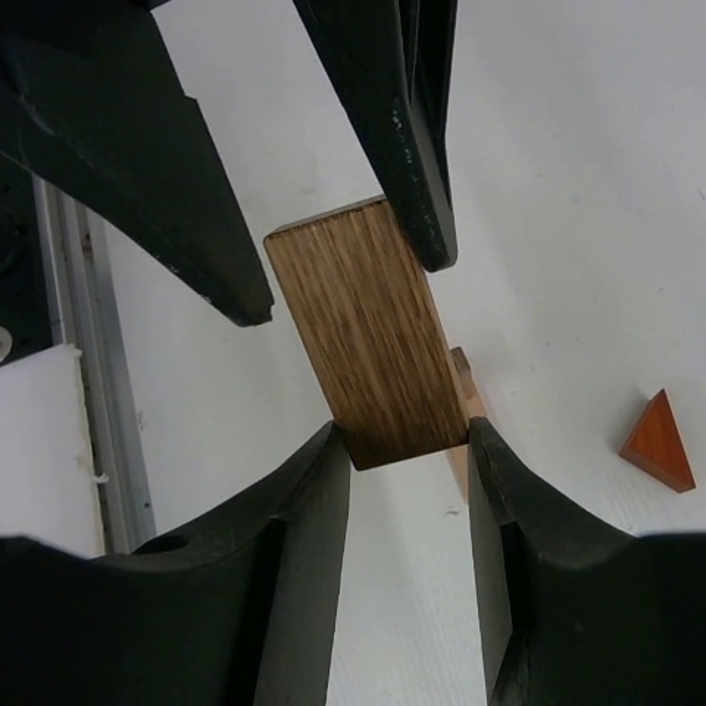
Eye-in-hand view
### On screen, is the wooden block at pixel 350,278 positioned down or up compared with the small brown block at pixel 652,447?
Up.

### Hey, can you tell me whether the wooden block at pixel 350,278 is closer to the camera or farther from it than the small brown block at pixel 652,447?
Closer.

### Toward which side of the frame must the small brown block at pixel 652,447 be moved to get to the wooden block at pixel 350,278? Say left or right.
Left.

